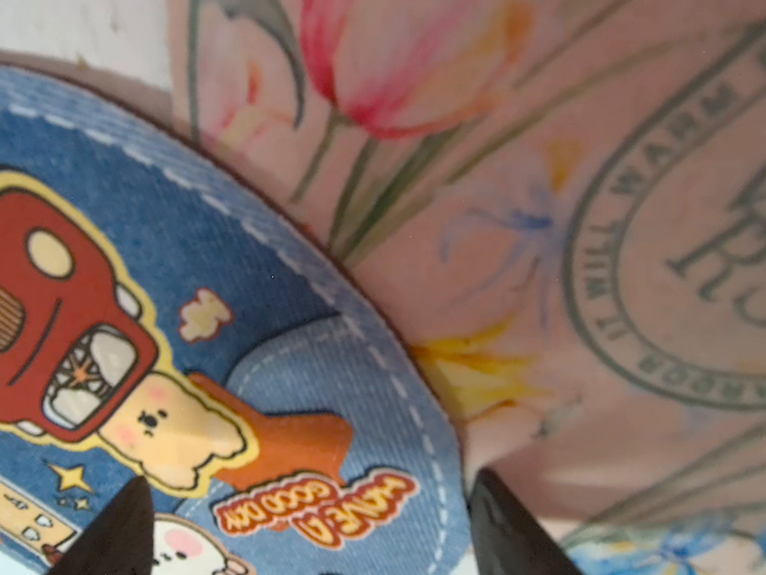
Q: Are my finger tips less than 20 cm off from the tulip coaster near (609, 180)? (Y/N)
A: Y
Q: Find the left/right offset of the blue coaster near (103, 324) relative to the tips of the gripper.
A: left: 4.7 cm
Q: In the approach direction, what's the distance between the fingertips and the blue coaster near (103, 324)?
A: 1.9 cm
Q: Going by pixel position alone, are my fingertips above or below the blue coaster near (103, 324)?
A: below
